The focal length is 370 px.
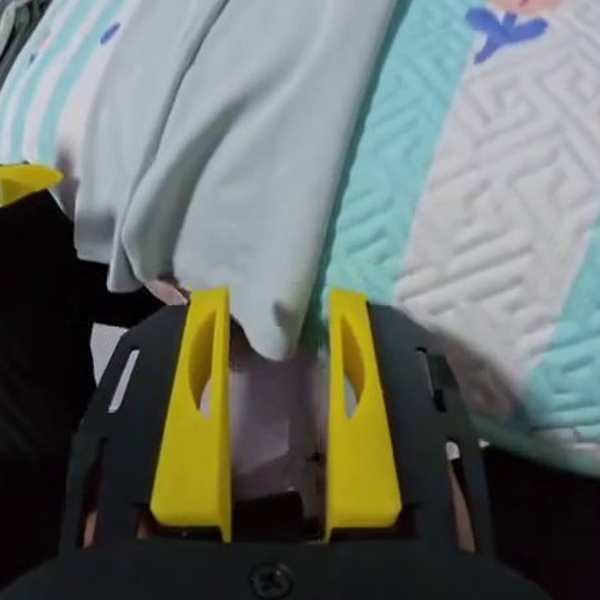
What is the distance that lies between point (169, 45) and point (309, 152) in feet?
0.67

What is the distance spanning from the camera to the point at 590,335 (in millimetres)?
136

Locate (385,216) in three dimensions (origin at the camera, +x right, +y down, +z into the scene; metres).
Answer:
(0.044, -0.043, 0.185)

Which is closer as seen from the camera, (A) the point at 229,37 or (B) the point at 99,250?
(A) the point at 229,37

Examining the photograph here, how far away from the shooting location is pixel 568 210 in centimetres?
13.5

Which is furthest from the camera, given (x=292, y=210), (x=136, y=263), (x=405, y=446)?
(x=136, y=263)

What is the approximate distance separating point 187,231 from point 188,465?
0.22m

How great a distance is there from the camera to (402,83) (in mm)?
176

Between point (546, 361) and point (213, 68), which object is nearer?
point (546, 361)

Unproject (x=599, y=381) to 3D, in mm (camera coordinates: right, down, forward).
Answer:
(137, 37, 136)

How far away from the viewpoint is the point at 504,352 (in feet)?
0.53

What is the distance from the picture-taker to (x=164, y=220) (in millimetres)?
257

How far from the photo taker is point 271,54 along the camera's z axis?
206mm

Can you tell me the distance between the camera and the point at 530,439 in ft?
0.55

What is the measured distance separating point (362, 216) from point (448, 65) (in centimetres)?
9.5

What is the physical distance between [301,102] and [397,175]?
72 millimetres

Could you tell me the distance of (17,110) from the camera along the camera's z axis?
453 millimetres

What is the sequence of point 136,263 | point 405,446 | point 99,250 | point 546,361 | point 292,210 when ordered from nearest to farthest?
1. point 405,446
2. point 546,361
3. point 292,210
4. point 136,263
5. point 99,250

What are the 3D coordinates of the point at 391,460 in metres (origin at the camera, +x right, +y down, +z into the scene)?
(0.018, 0.032, 0.069)

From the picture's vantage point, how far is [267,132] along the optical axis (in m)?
0.21

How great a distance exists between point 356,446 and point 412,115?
0.17m

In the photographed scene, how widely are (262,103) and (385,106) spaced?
7.6cm

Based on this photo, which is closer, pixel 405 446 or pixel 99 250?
pixel 405 446
